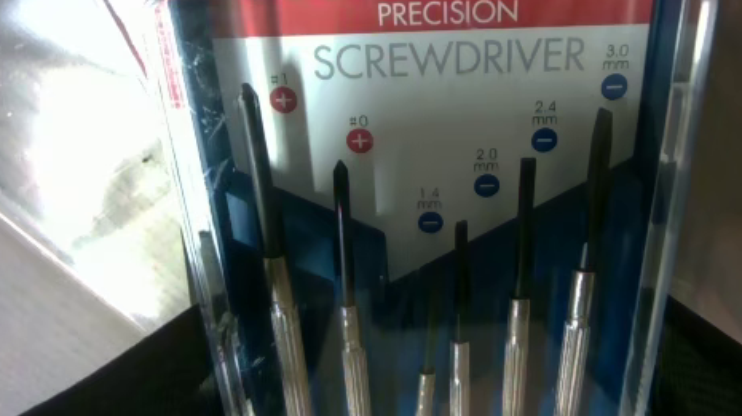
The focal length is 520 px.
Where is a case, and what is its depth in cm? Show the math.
Pixel: (433, 112)
Edge pixels: (181, 194), (683, 194)
Size in the image = 683 - 181 = 502 px
Physical size ≈ 7.0 cm
Depth = focal length × physical size / size in the image = 520 × 7.0 / 502 = 7.3 cm
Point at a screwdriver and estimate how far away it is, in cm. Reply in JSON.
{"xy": [284, 317], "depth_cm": 7.8}
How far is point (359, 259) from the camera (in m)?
0.078
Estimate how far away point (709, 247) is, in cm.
11.4
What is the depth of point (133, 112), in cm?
11.2
